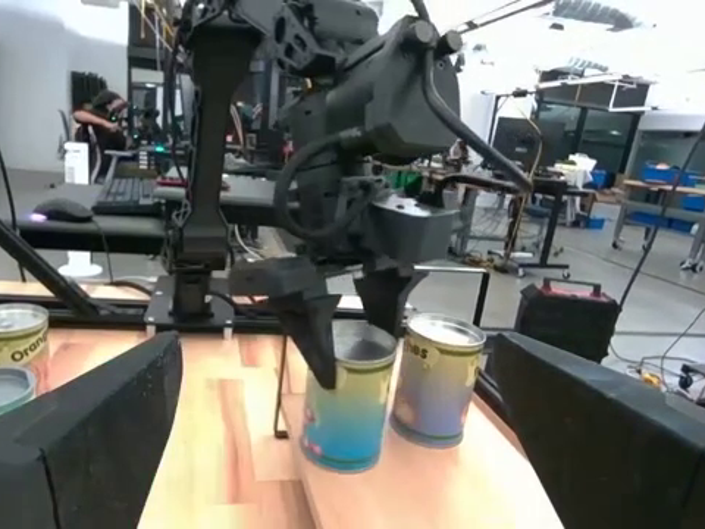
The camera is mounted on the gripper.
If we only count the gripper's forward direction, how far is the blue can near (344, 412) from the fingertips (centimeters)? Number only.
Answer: 20.1
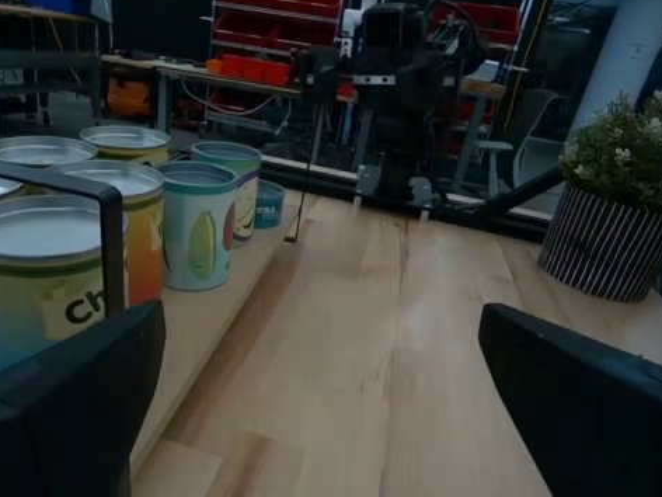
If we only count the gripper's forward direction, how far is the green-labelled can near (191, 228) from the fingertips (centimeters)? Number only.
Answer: 22.0
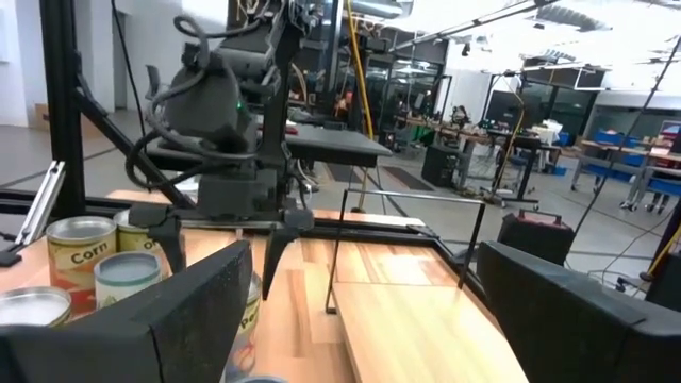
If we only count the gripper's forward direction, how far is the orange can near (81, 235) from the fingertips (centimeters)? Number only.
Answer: 25.8
